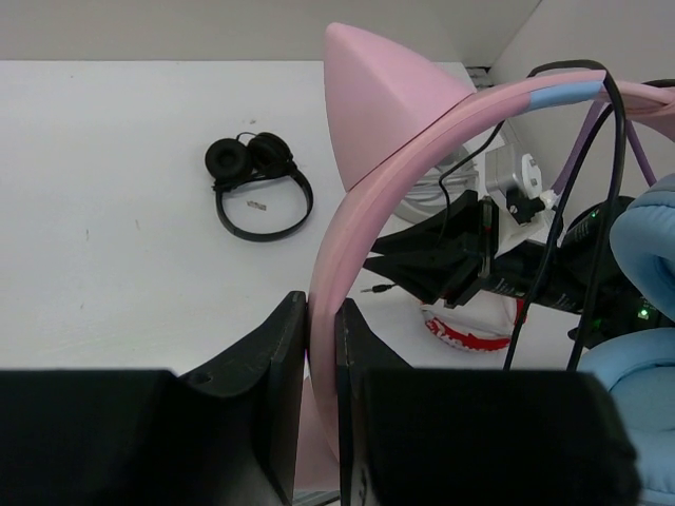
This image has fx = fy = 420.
Input: Is the point at (x=186, y=20) nearer to the camera than the point at (x=407, y=178), or the other way round? Use a full sentence.
Output: Of the point at (x=407, y=178) and the point at (x=186, y=20), the shallower in depth is the point at (x=407, y=178).
Input: closer to camera: the point at (x=451, y=93) or the point at (x=70, y=80)? Use a full sentence.
Output: When the point at (x=451, y=93) and the point at (x=70, y=80) are compared by distance to the camera, the closer is the point at (x=451, y=93).
Input: I'd like the distance from the camera to the point at (x=11, y=104). Use a full sentence.
Output: The distance between the camera and the point at (x=11, y=104) comes out to 23.8 in.
Input: Distance of the point at (x=170, y=249) from the lens? Use a full sentence.
Output: The distance from the camera to the point at (x=170, y=249) is 23.0 in.
Input: How distant is the point at (x=11, y=104) from the point at (x=170, y=249)? Use a full sentence.
Output: The actual distance between the point at (x=170, y=249) and the point at (x=11, y=104) is close to 12.8 in.
Input: How far from the point at (x=70, y=80) is the point at (x=451, y=93)? Use a full sentence.
Output: A straight line from the point at (x=451, y=93) to the point at (x=70, y=80) would be 29.1 in long.
Input: Estimate the camera's range to the point at (x=344, y=44). Use a full sentence.
Output: The point at (x=344, y=44) appears at a camera distance of 4.6 in.
Input: Give me the direct distance from the point at (x=407, y=178) to the point at (x=186, y=20). Use a full sentence.
Output: The distance of the point at (x=407, y=178) from the point at (x=186, y=20) is about 27.7 in.
